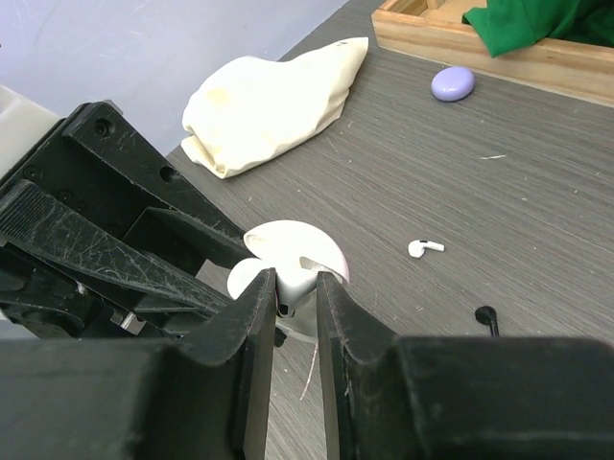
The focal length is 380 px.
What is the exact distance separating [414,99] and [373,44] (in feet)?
0.51

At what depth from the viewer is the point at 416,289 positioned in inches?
13.71

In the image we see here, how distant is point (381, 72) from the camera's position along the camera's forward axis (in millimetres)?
537

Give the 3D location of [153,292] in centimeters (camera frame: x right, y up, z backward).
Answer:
(-6.2, -2.4, -15.6)

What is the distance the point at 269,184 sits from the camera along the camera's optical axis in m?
0.50

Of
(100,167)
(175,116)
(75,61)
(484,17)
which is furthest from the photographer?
(175,116)

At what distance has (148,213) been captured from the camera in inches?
7.48

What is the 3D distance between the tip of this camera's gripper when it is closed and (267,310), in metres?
0.04

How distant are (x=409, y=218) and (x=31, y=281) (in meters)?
0.36

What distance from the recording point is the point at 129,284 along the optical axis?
0.15 m

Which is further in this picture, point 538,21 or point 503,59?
point 503,59

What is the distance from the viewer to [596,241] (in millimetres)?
313

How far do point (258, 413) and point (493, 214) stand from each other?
1.084 feet

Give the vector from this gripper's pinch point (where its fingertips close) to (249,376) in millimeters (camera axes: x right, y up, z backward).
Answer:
(-10, -15, 64)

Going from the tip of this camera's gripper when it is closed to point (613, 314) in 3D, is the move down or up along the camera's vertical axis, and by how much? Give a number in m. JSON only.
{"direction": "down", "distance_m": 0.043}

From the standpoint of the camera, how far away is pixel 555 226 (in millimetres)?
332

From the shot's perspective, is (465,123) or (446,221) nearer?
(446,221)

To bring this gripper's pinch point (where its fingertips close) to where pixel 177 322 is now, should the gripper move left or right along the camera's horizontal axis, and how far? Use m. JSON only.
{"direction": "left", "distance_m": 0.062}

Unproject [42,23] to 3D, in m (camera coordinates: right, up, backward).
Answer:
(-0.345, 0.281, -0.497)

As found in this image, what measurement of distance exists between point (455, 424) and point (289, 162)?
491 millimetres

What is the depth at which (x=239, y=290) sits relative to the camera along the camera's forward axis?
0.16 meters

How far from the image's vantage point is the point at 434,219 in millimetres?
380

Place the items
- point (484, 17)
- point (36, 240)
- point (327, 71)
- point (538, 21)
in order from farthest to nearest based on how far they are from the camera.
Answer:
point (327, 71)
point (484, 17)
point (538, 21)
point (36, 240)

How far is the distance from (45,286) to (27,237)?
0.23m

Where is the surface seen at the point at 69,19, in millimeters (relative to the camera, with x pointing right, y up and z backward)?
(-318, 295, -511)

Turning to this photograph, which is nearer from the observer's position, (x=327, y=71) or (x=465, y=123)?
(x=465, y=123)

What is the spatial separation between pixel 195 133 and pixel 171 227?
347 mm
